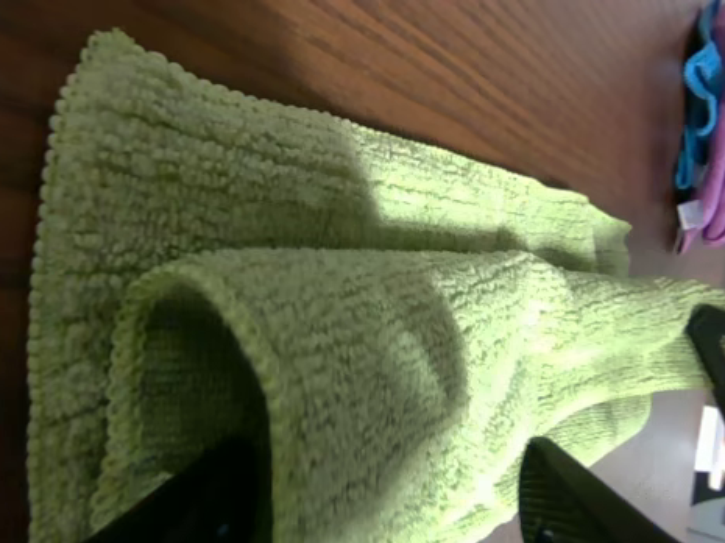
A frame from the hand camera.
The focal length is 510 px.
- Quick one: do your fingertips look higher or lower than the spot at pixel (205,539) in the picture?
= higher
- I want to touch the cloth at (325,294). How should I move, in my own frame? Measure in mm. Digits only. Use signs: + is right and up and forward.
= (-8, +34, +3)
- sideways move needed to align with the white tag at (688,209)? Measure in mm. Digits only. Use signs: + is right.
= +254
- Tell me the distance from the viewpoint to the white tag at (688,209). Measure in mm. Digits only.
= 418
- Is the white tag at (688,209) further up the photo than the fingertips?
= yes
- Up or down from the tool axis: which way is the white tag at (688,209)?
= down
